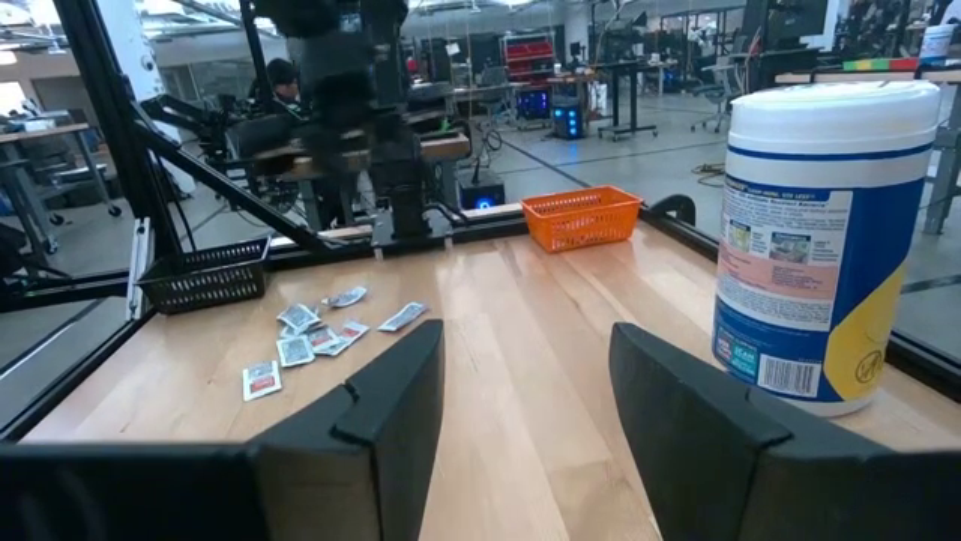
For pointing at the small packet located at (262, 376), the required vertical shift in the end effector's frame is down.
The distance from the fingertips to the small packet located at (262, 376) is 41.6 centimeters.
